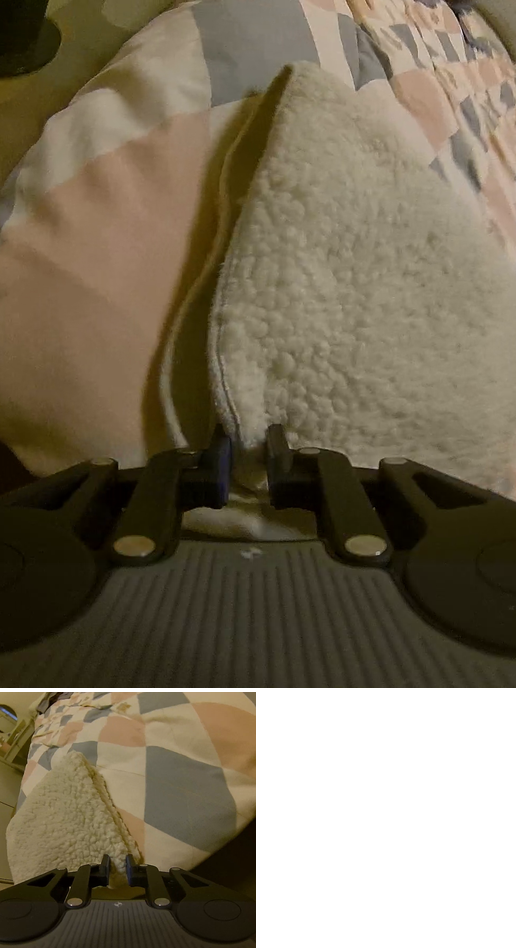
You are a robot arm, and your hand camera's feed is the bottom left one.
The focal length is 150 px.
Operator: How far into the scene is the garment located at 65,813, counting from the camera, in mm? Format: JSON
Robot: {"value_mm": 193}
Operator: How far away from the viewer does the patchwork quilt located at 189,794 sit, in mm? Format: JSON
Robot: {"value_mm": 186}
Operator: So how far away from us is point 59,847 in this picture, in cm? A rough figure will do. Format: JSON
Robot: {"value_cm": 18}
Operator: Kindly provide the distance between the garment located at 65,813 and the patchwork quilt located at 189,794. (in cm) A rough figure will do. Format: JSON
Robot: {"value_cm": 17}
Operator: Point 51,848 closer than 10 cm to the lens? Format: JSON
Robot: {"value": false}
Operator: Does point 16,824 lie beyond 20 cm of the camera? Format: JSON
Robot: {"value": true}
